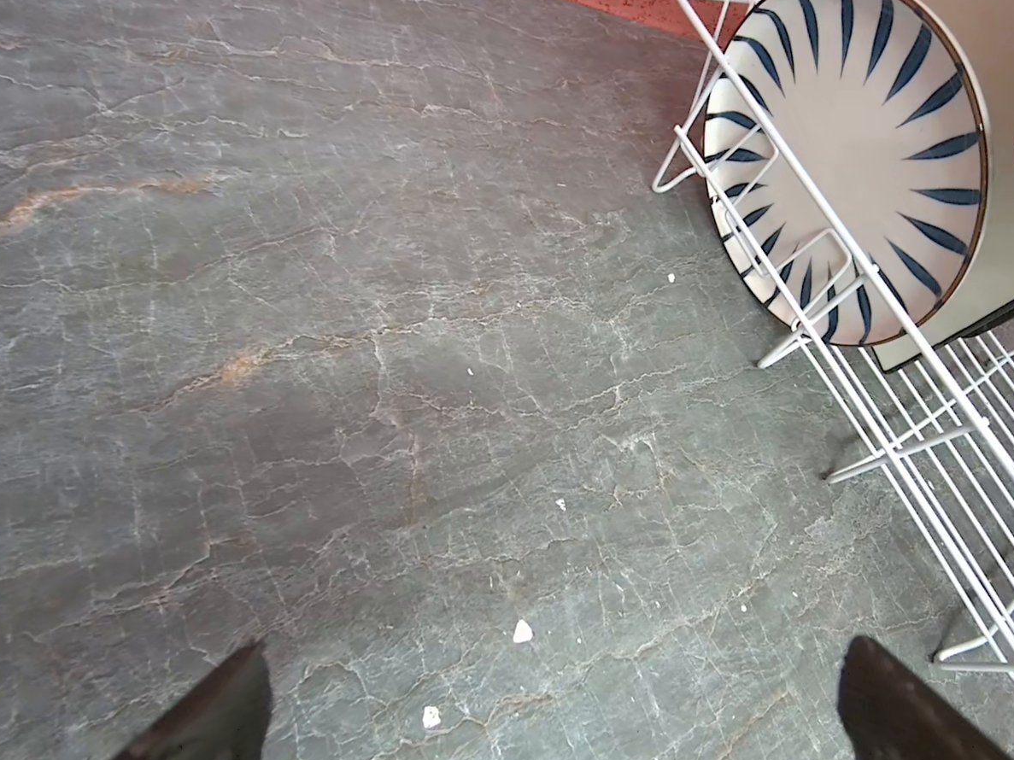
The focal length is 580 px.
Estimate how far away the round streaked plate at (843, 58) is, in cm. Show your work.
True span ≈ 18.9 cm
Edge pixels: (762, 1), (952, 291)
Apparent span = sqrt((952 - 762)^2 + (291 - 1)^2) = 347 px
Distance from the camera = focal length * true span / apparent span = 580 * 18.9 / 347 = 31.6 cm
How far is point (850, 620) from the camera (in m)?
0.332
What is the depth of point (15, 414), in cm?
22.1
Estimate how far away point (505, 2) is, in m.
0.479
